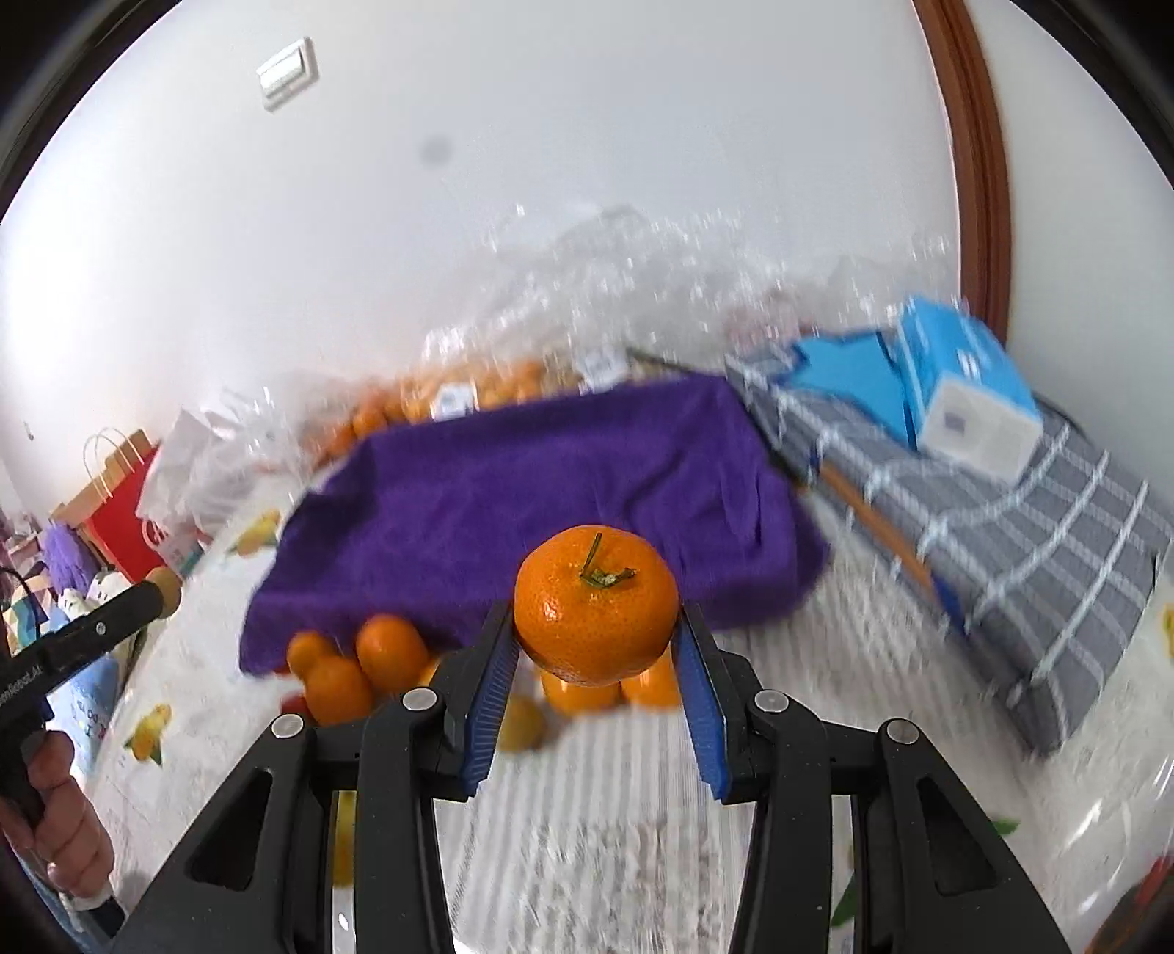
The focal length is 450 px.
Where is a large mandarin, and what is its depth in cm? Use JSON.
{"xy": [596, 605], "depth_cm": 10.0}
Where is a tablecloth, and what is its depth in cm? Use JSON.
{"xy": [608, 807], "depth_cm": 15.1}
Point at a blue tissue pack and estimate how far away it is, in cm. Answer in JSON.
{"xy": [968, 388], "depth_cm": 19.1}
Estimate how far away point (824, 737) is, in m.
0.064
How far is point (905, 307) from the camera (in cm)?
29.2
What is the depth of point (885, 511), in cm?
19.4
